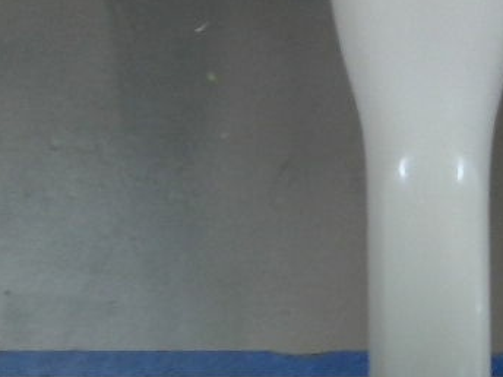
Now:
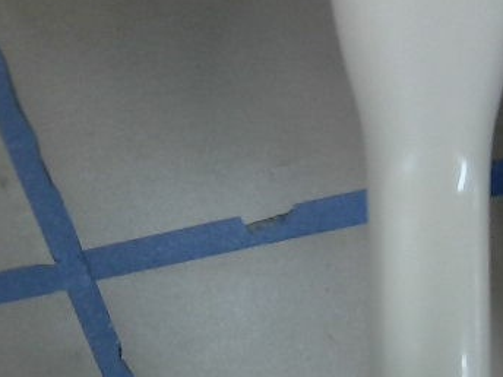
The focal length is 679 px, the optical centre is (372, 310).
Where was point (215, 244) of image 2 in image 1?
out of view
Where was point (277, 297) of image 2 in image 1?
out of view
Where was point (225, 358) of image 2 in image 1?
out of view
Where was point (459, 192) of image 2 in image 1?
moved
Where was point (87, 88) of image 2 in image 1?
out of view
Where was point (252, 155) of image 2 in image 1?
out of view
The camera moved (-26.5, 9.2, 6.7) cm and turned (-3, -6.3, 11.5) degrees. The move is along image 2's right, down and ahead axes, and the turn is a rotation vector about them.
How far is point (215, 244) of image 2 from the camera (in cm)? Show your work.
Same point in image 1: out of view, so can't triangulate
Estimated depth ~ 20.1 cm
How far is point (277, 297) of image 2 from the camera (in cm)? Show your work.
Same point in image 1: out of view, so can't triangulate
Estimated depth ~ 20.7 cm
